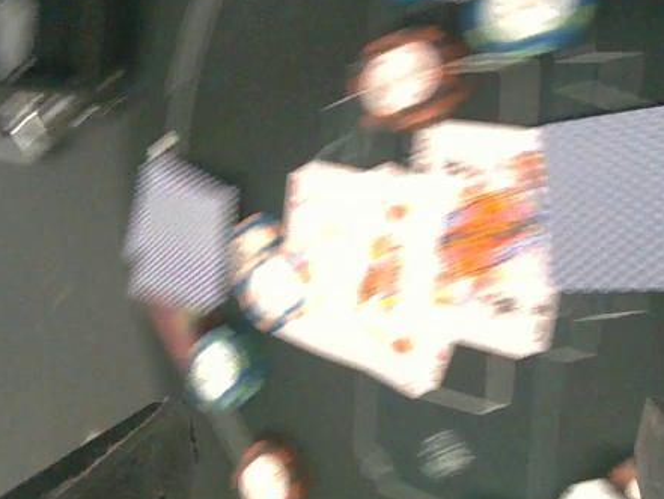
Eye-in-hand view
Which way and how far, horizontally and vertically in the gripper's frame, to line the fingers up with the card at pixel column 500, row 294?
right: 3.5 cm, down: 5.5 cm
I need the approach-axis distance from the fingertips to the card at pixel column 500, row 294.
12.7 cm
